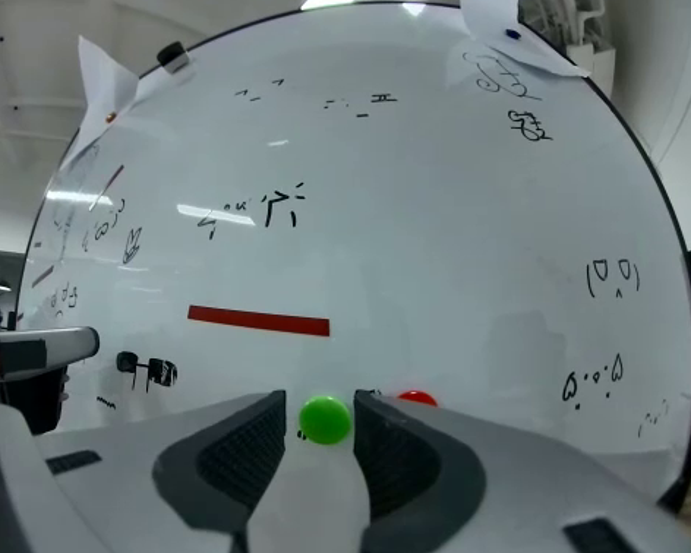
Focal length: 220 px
1. What's the distance from my viewpoint to the point at column 374, row 373? Measure in inches.
4.8in
2. What's the distance from my viewpoint to the point at column 330, row 299? Measure in inches.
5.3in
3. What's the distance from my viewpoint to the point at column 450, row 370? Measure in inches.
4.7in
4. What's the distance from my viewpoint to the point at column 527, row 275? Measure in inches.
5.1in
